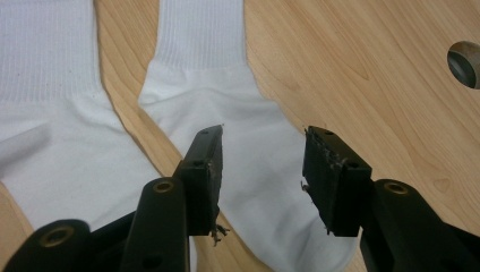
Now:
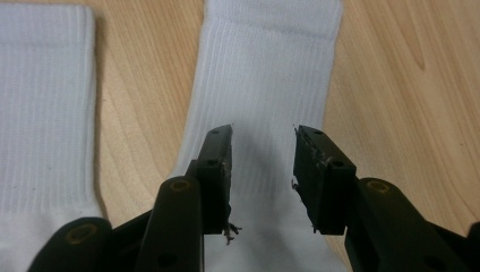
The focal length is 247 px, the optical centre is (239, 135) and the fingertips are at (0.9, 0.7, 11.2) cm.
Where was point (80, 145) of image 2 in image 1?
[89, 55]
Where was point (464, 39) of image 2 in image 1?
out of view
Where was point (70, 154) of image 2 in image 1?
[83, 61]
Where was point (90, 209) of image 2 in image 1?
[99, 93]
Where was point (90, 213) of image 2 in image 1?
[99, 96]
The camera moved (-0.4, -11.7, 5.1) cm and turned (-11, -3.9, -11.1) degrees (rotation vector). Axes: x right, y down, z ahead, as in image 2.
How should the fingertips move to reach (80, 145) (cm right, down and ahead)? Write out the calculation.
Same point in image 1: (89, 55)
Lens distortion: small
Corrected for the turn = (89, 55) rotated by (11, 3.9, 11.1) degrees = (122, -26)
Disparity in y = -26 - 145 = -171 px
Pixels from centre = -26 - 135 = -161 px
Depth = (focal length × move down - pixels from centre × move ahead) / disparity = (247 × (-11.7) - (-161) × 5.1) / (-171) = (-2889.9 - (-821.1)) / (-171) = -2068.8 / (-171) = 12.1 cm
Right of the camera = (x - centre x) × depth / focal length = (80 - 239) × 12.1 / 247 = -7.8 cm
Down from the camera = (y - centre y) × depth / focal length = (145 - 135) × 12.1 / 247 = 0.5 cm
From the fingertips = (right, down, depth) - fingertips = (-7.8, 0.5, 12.1) - (0.9, 0.7, 11.2) = (-8.7, -0.2, 0.9) cm
Between the fingers? no
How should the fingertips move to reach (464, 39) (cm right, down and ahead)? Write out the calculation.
Same point in image 1: out of view, so can't triangulate
Depth by eye ≈ 14.1 cm
Right of the camera ≈ 13.0 cm
Down from the camera ≈ -5.6 cm
From the fingertips = (right, down, depth) - fingertips = (13.0, -5.6, 14.1) - (0.9, 0.7, 11.2) = (12.1, -6.3, 2.9) cm
Between the fingers? no
